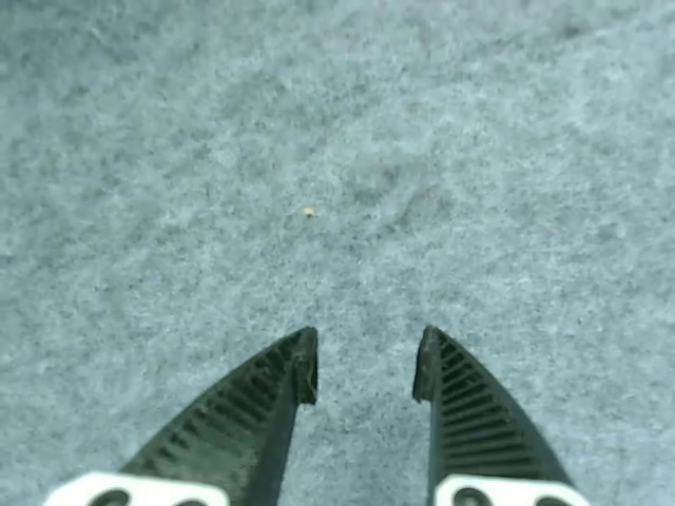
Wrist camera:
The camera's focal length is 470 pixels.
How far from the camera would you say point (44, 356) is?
Roughly 15.0 centimetres
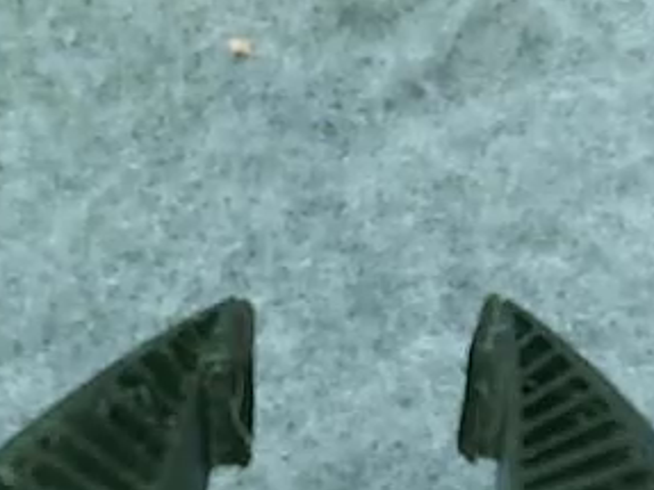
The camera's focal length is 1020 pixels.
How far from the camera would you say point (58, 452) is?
Roughly 9.8 centimetres
